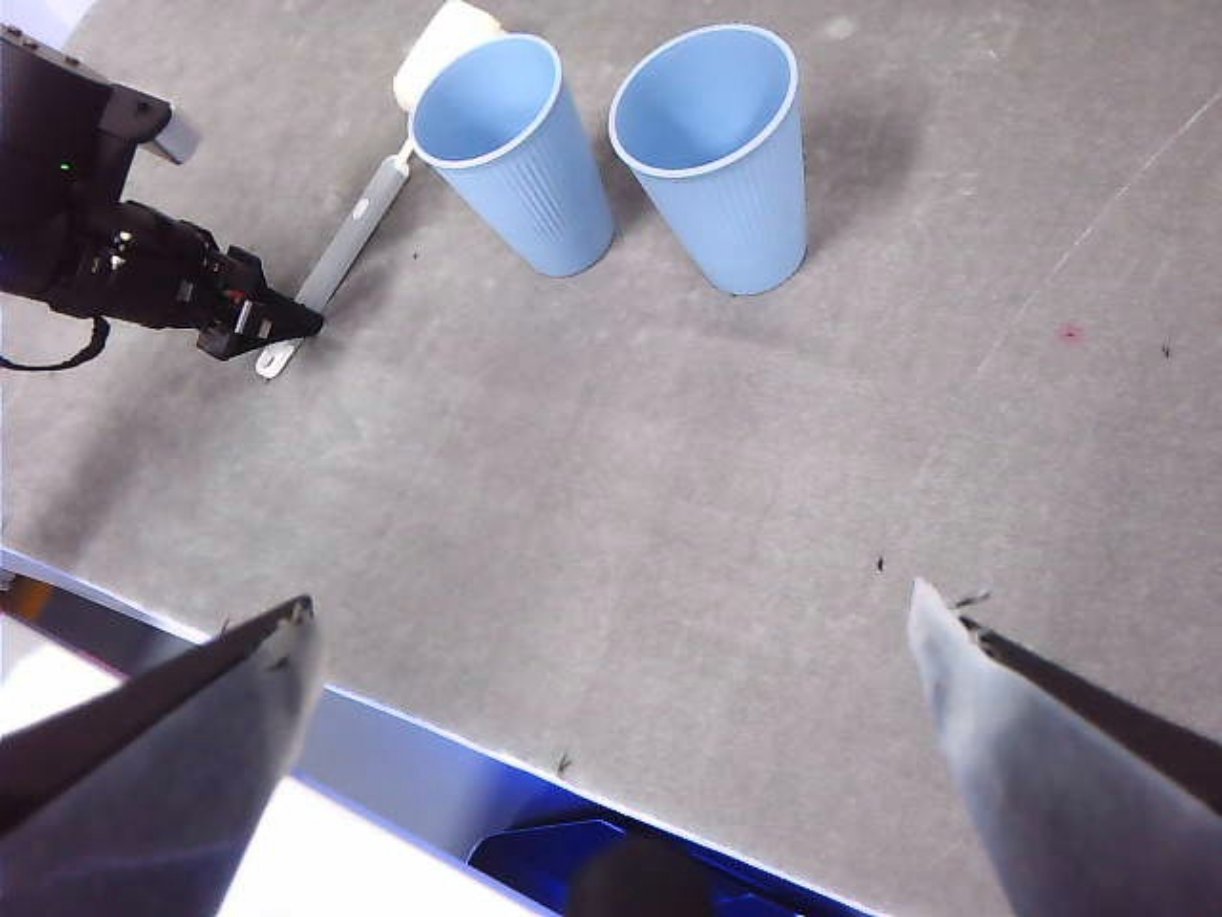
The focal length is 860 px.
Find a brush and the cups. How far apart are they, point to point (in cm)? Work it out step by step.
Brush: at (354, 237), depth ≈ 56.3 cm
Cups: at (512, 155), depth ≈ 39.8 cm
Difference in the image plane ≈ 12.5 cm
Depth difference = 56.3 - 39.8 = 16.5 cm
Total distance = √(difference in the image plane² + depth difference²) = √(12.5² + 16.5²) = 20.7 cm
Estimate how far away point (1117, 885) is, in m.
0.07
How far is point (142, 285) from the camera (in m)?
0.43
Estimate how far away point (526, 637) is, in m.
0.41
